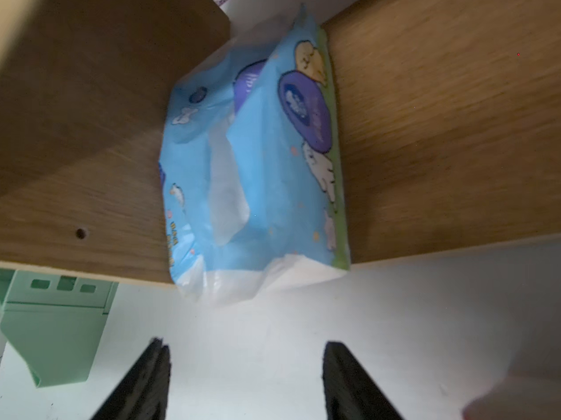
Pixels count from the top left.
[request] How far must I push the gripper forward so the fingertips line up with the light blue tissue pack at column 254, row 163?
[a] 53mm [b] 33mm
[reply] [a]
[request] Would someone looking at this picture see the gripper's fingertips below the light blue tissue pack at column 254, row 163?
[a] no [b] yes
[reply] [b]
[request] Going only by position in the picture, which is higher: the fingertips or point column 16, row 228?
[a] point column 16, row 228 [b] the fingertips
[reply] [a]
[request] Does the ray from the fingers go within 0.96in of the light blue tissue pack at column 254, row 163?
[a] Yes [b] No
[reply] [b]
